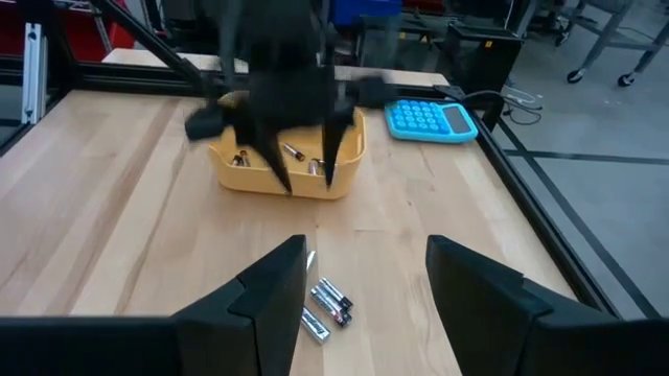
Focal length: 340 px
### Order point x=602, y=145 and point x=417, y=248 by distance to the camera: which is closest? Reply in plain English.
Point x=417, y=248 is nearer.

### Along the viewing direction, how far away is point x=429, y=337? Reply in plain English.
About 0.342 metres from the camera.

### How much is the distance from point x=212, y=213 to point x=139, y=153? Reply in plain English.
Somewhere around 0.176 metres.

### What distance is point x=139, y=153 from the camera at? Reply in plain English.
The camera is 0.500 metres from point x=139, y=153.

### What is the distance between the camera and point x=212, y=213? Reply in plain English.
About 0.428 metres from the camera.

